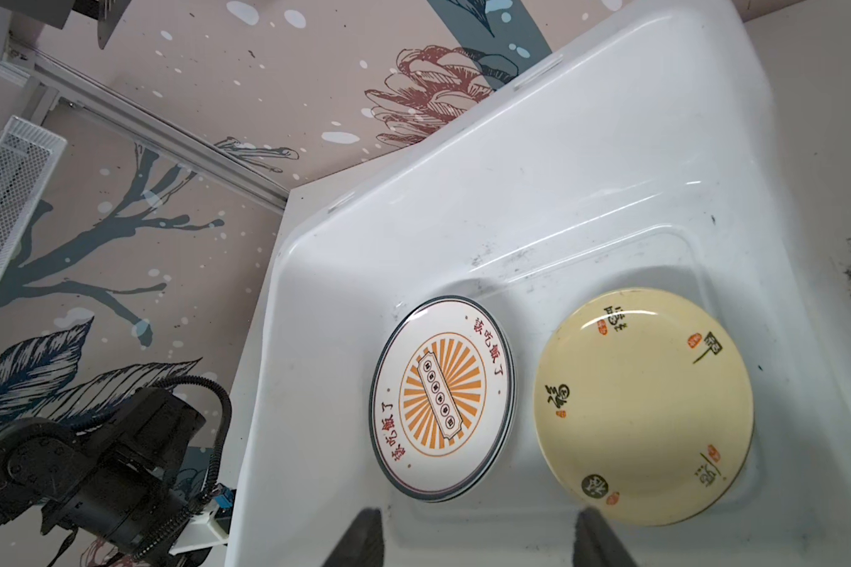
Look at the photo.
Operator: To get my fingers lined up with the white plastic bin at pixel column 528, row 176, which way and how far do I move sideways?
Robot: 1.8 in right, more or less.
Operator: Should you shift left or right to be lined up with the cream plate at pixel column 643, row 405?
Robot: Right, I think.
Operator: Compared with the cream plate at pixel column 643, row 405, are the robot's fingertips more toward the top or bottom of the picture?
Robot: The robot's fingertips are nearer the bottom of the picture than the cream plate at pixel column 643, row 405.
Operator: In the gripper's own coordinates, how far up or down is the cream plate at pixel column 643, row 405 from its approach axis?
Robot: Move the gripper 4.8 in down.
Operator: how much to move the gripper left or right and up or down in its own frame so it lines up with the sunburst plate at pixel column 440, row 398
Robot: Shift 1.3 in left and 7.5 in down.
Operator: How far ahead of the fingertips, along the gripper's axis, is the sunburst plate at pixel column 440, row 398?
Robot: 10.4 in more.
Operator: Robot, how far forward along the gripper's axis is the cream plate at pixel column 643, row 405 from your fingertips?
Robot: Roughly 6.9 in.
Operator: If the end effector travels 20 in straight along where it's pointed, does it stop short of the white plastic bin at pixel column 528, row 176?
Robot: no
